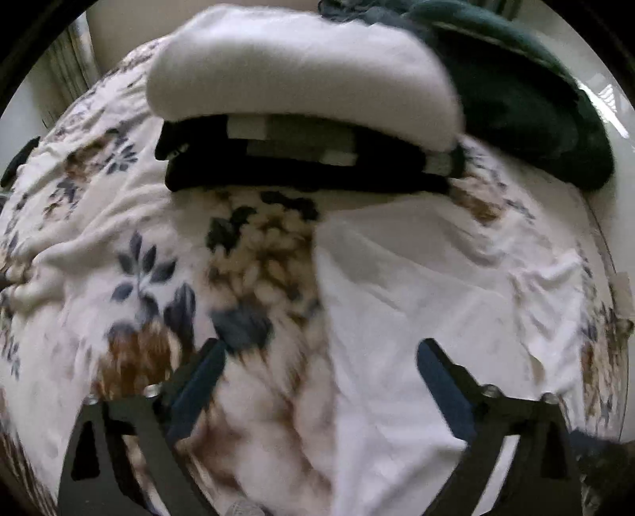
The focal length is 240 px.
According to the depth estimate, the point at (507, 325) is 211 mm from the camera.
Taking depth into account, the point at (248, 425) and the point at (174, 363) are 76 mm apart.
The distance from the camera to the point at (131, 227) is 211 mm.
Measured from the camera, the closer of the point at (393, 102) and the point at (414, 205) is the point at (393, 102).
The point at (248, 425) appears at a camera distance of 148 mm.
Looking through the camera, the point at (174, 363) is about 158 mm away.
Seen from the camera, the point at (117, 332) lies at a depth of 161 mm.
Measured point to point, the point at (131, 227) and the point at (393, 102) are 290 mm apart.
